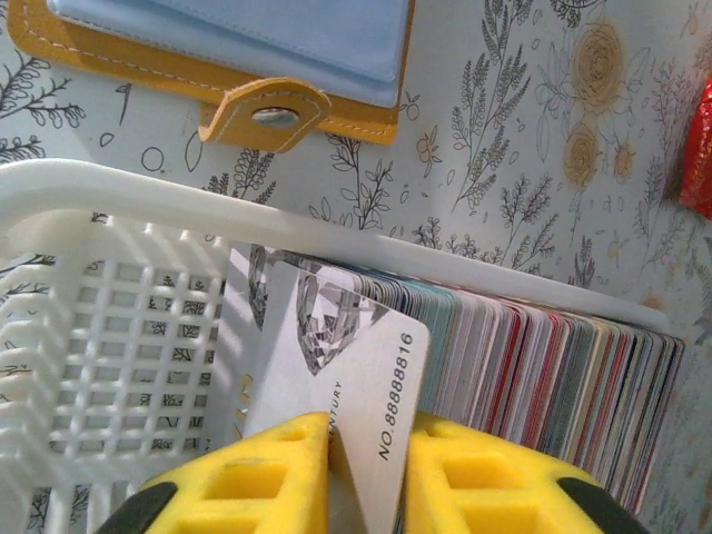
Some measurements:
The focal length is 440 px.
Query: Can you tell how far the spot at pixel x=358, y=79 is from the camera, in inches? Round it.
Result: 5 inches
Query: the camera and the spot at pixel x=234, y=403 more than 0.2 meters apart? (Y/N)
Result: N
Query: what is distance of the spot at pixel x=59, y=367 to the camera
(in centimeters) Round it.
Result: 11 centimeters
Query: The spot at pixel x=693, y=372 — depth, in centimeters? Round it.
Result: 34 centimeters
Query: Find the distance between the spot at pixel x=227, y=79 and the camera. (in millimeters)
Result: 117 millimeters
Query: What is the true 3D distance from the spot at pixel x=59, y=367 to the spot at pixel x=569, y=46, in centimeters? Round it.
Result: 23 centimeters
